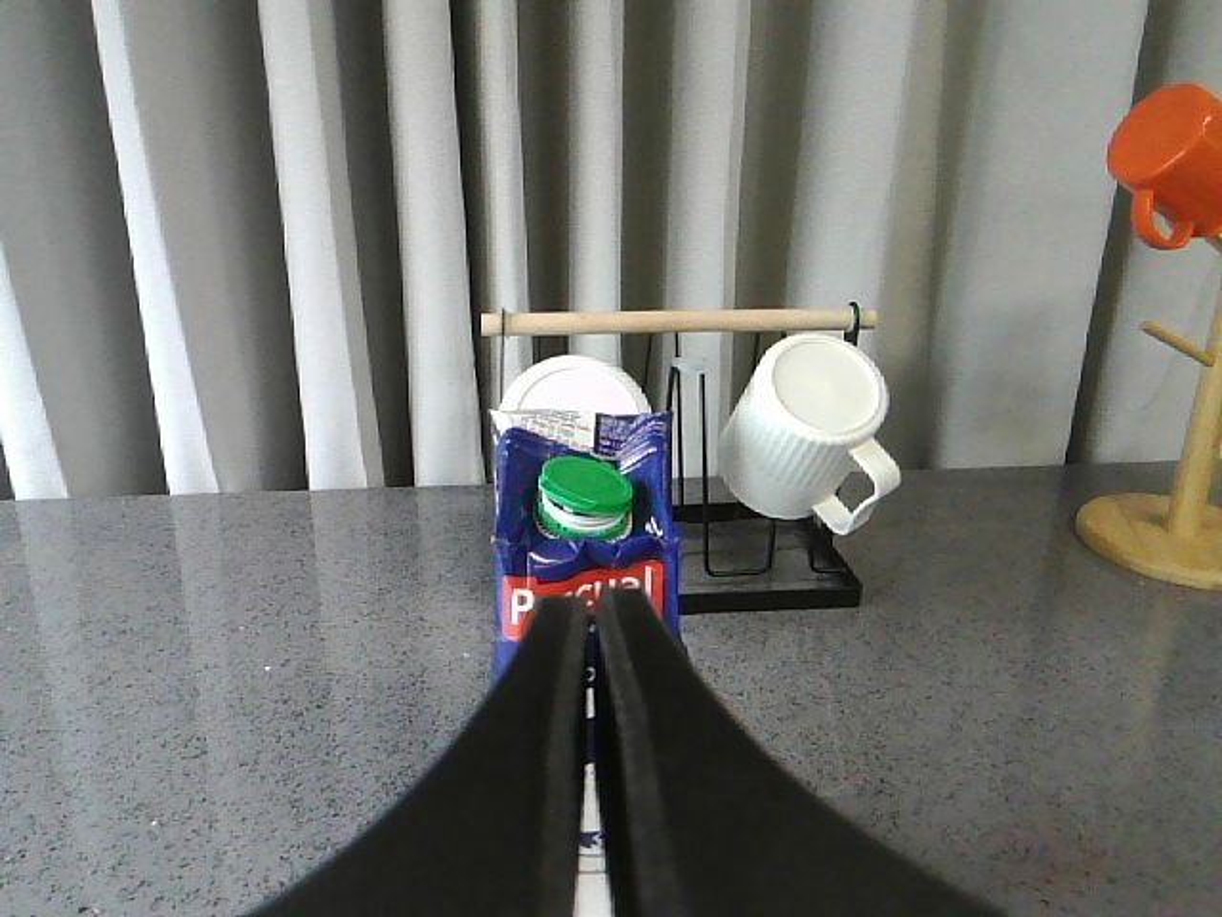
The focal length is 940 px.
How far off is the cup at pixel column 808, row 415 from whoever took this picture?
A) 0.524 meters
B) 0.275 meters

A) 0.524 meters

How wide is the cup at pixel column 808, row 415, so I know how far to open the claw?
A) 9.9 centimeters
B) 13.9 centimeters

A) 9.9 centimeters

